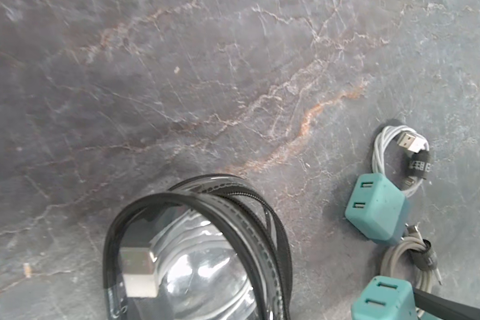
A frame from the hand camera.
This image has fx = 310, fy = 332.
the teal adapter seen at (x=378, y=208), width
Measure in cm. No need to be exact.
5 cm.
